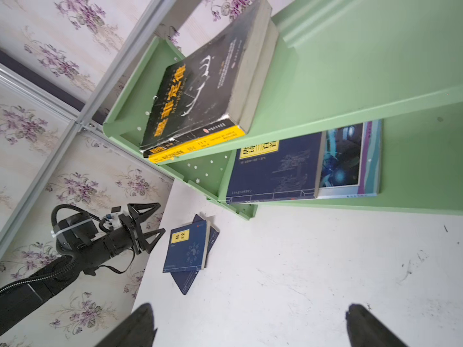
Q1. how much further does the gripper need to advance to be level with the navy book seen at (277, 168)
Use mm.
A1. About 278 millimeters

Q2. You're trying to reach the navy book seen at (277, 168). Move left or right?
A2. Right

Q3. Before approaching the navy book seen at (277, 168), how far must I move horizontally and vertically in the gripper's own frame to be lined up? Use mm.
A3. Right: 53 millimeters, down: 43 millimeters

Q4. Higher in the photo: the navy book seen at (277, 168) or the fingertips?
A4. The navy book seen at (277, 168)

